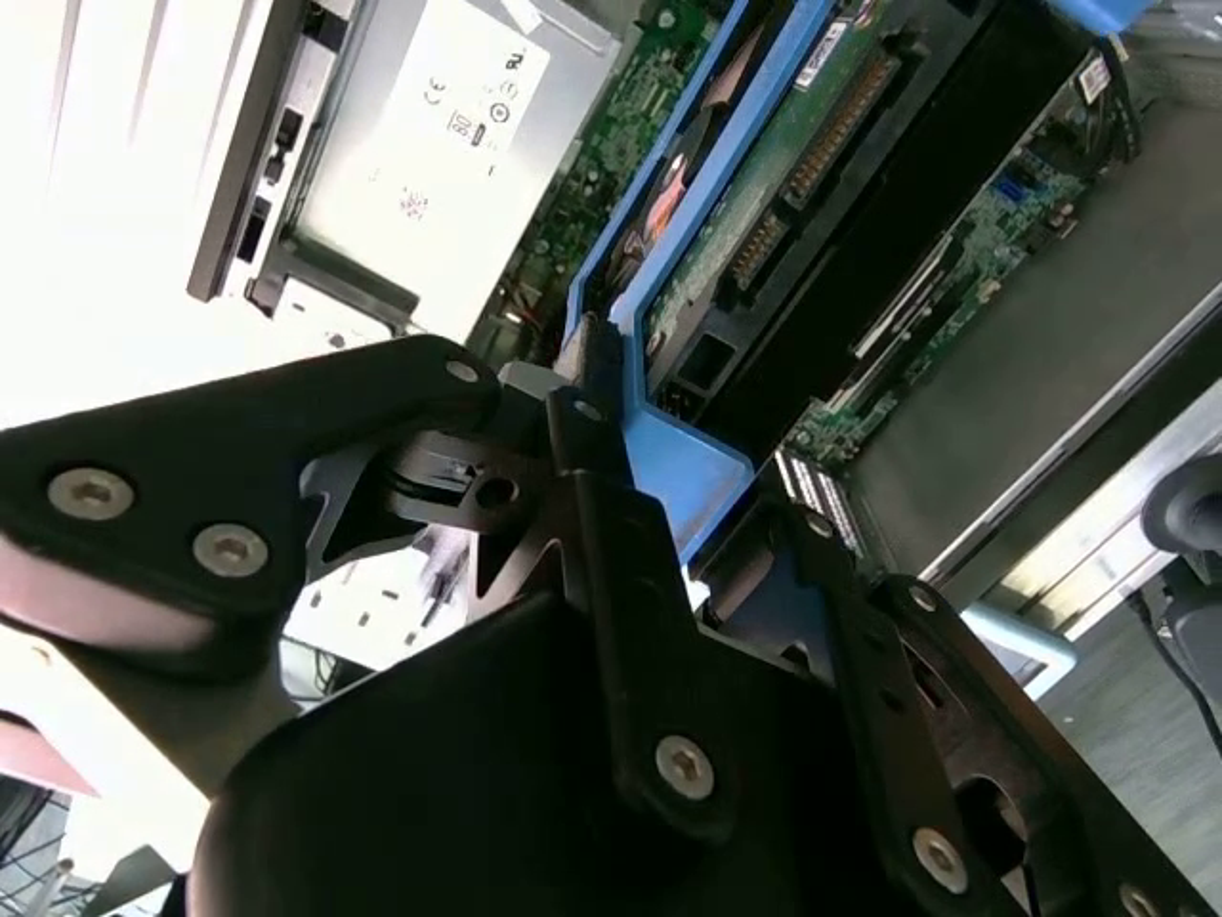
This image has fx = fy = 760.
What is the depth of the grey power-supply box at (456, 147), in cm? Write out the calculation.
Real size ≈ 7.5 cm
Opposite edges: (344, 87), (541, 193)
Size in pixels = √((541 − 344)² + (193 − 87)²) = 224 px
Distance from the camera = focal length × real size ÷ size in pixels = 760 × 7.5 ÷ 224 = 25.4 cm
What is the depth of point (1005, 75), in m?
0.111
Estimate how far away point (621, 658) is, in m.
0.074
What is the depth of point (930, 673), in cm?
11.0
